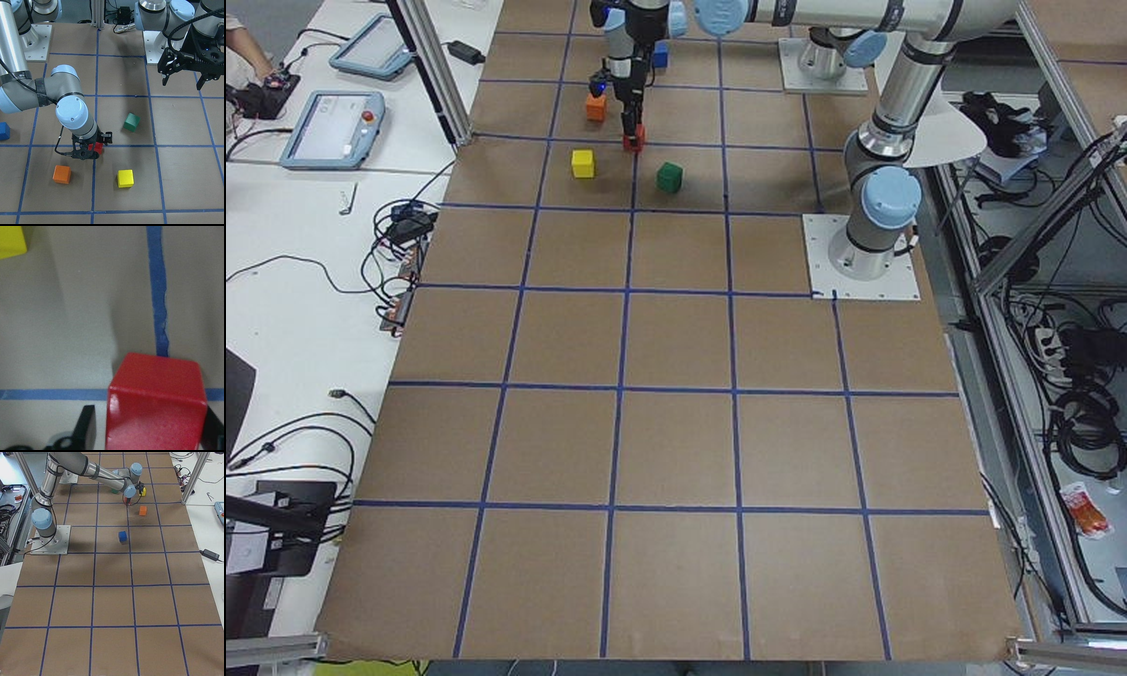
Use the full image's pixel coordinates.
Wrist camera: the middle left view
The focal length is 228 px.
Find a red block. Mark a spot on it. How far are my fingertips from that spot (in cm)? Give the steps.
Where the fingertips would meet: pixel (144, 414), depth ≈ 16.0 cm
Red block: pixel (154, 404), depth ≈ 11.5 cm
Ahead = object depth - fingertip depth = 11.5 - 16.0 = -4.5 cm
Right of the fingertips ≈ 0.2 cm
Down from the fingertips ≈ -2.1 cm
Total distance = √(ahead² + right² + down²) = √((-4.5)² + 0.2² + (-2.1)²) = 5.0 cm
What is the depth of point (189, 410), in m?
0.11
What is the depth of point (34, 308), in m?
0.17
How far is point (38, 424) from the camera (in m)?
0.20
